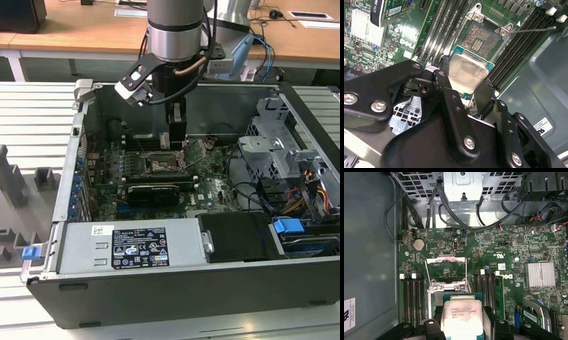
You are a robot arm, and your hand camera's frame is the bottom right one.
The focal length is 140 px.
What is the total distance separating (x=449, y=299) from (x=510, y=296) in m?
0.133

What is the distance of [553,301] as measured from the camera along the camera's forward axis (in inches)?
9.41

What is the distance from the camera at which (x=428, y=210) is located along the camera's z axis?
0.270 m

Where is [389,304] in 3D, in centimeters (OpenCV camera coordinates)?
(-10.3, 7.4, 21.9)

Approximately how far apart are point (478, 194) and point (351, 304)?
0.188 metres

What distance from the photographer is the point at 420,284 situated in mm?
245

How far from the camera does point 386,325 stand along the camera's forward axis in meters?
0.206

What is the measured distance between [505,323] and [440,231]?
0.188m

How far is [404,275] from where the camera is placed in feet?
0.764

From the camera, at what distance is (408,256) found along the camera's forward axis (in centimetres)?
25.1

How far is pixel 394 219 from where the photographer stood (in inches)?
9.67

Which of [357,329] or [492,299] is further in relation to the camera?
[492,299]

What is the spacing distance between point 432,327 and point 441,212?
8.62 inches

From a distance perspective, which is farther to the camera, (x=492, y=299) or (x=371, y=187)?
(x=492, y=299)

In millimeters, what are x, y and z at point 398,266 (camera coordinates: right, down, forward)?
(-103, 16, 250)

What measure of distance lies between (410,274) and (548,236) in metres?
0.254

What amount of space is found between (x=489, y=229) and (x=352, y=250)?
0.205 meters

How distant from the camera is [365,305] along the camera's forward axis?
16.2cm

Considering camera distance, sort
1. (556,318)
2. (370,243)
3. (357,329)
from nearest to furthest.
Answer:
(357,329) < (370,243) < (556,318)

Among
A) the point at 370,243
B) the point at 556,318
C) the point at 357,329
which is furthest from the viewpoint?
the point at 556,318

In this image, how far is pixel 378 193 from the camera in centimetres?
20.1

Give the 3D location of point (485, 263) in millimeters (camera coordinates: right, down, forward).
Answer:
(53, 11, 247)

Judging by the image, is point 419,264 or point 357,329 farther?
point 419,264
